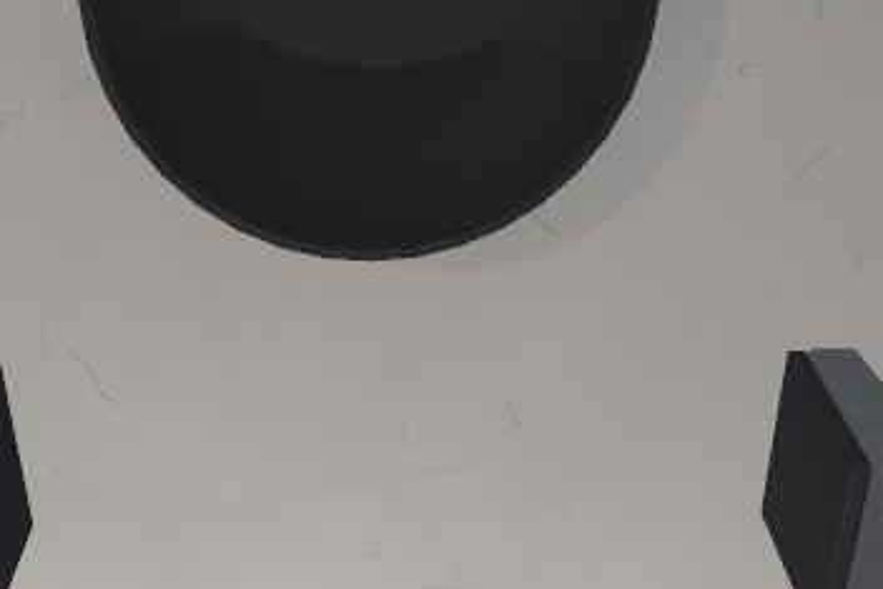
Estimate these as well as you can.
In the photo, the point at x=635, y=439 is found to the right of the gripper.
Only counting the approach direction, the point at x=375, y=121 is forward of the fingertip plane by 18.6 centimeters.
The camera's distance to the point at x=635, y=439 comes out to 38.6 centimeters.
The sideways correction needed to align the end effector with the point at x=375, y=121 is 0.4 centimeters to the left.
